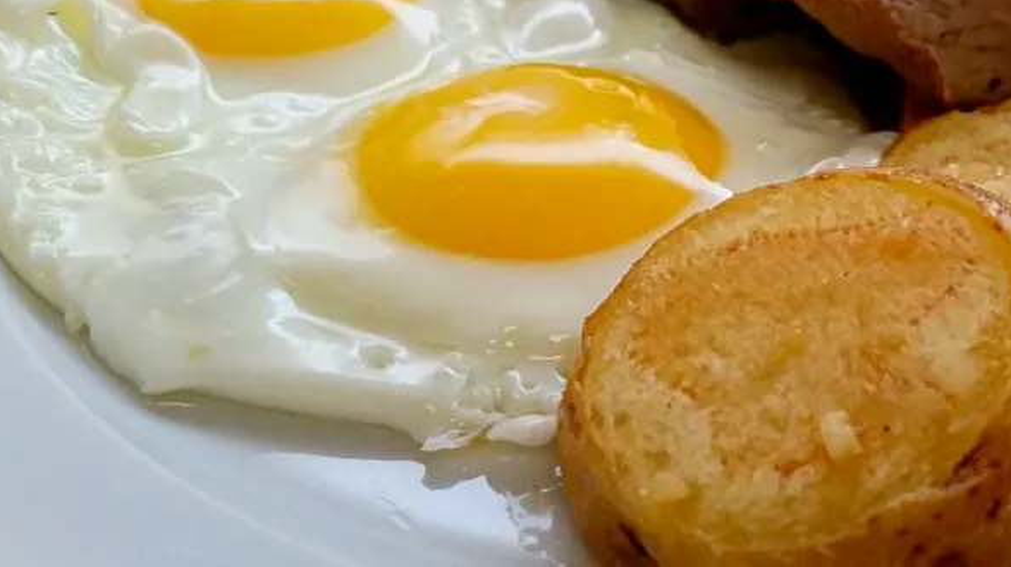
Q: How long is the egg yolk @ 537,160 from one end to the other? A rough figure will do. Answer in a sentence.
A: It's 4 centimeters long.
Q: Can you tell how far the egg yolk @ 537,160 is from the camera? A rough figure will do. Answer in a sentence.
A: The egg yolk @ 537,160 sits about 27 centimeters away.
